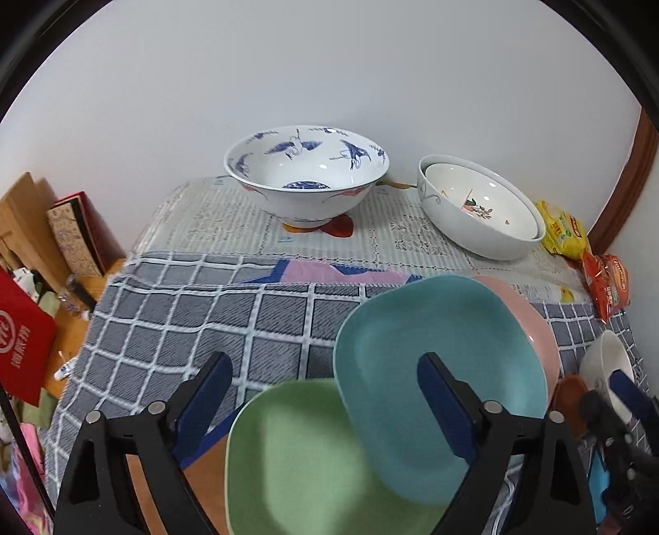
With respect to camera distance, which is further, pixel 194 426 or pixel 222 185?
pixel 222 185

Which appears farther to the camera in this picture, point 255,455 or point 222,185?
point 222,185

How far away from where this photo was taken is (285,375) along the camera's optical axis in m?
0.18

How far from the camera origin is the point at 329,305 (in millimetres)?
207

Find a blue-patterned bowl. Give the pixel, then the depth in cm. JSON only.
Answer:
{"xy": [307, 181], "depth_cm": 32.3}

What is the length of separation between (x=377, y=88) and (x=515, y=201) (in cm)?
26.5

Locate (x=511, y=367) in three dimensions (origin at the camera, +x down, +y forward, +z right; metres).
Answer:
(0.059, 0.142, 0.136)

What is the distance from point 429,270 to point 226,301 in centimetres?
20.9

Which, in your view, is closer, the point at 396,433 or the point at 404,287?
the point at 396,433

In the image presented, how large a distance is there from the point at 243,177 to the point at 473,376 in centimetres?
29.8

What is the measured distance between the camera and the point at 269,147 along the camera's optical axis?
29.6cm

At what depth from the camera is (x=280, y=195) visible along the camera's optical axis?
207mm

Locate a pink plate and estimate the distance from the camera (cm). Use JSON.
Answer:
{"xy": [531, 325], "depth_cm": 19.6}

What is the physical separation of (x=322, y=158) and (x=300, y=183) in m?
0.05

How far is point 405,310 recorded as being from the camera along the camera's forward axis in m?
0.17

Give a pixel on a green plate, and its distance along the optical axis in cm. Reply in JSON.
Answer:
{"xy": [305, 461], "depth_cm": 14.3}

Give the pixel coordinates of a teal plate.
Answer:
(416, 371)

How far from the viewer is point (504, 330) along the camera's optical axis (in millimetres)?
152

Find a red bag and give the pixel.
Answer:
(21, 342)

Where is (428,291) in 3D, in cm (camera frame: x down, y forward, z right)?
(0.4, 17.1, 7.3)

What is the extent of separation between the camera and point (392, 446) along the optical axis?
4.90 inches

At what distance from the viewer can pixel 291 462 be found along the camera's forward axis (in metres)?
0.14
